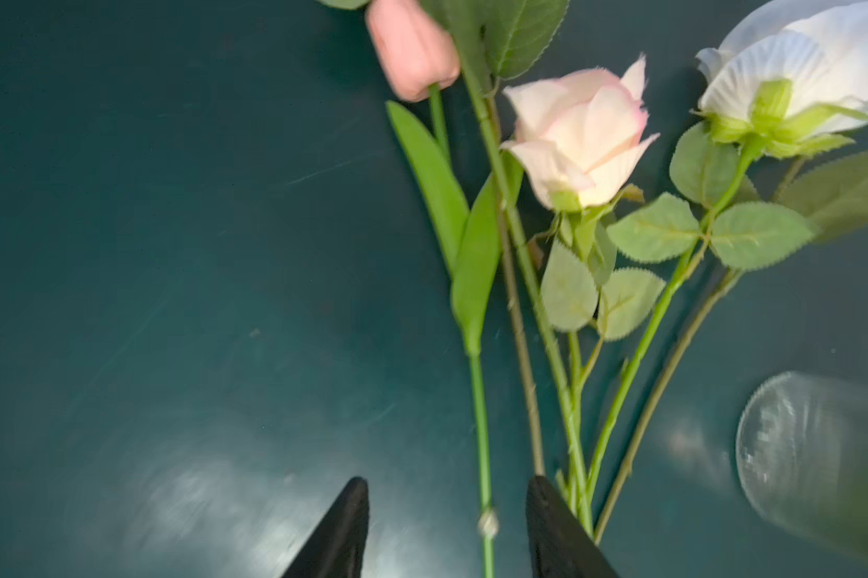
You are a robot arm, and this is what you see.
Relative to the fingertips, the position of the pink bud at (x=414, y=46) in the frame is higher.
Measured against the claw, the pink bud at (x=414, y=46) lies left.
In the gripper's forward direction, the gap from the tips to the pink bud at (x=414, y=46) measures 11.9 centimetres.
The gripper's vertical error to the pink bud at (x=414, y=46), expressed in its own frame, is 11.2 centimetres up.
